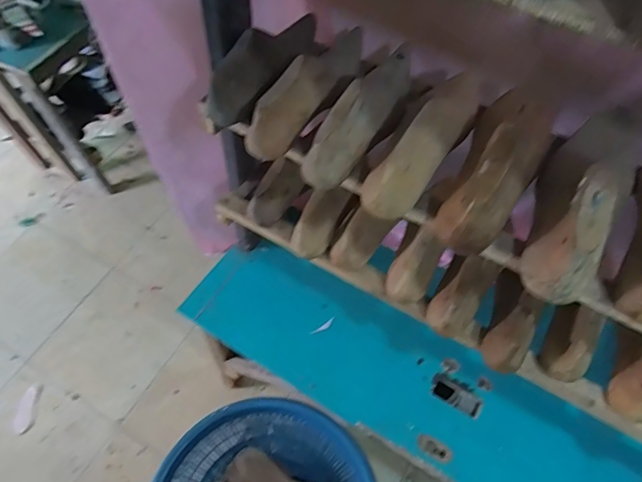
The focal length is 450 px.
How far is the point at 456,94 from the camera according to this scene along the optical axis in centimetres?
50.9

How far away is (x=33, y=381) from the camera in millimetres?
1477

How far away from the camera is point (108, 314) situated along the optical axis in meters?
1.610

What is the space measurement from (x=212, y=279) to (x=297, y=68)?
559 mm

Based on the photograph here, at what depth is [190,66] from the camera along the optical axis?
0.669 m

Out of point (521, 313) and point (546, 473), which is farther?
point (546, 473)

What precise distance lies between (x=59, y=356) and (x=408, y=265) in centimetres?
140.8

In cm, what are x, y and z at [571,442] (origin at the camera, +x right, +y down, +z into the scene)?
(42.7, 34.3, 76.8)

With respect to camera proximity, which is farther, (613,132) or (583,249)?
(613,132)

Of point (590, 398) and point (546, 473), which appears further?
point (546, 473)

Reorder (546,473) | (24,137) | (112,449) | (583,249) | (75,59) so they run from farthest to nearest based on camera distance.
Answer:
1. (24,137)
2. (75,59)
3. (112,449)
4. (546,473)
5. (583,249)

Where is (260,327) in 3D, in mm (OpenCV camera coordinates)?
(-123, 174, 915)

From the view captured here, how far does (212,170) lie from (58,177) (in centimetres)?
141.1

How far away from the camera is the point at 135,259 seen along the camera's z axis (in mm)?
1711

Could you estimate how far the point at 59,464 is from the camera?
1.334 m

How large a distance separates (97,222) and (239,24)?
57.95 inches

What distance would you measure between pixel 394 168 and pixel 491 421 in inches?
23.15

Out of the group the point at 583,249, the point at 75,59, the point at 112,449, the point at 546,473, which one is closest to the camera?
the point at 583,249

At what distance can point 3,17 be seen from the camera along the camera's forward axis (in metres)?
1.324

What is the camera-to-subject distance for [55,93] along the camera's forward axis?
1626 mm

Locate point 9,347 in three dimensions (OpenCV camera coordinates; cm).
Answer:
(-105.7, 36.1, 153.1)

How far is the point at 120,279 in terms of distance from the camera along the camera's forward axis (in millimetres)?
1672

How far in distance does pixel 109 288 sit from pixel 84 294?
0.298ft
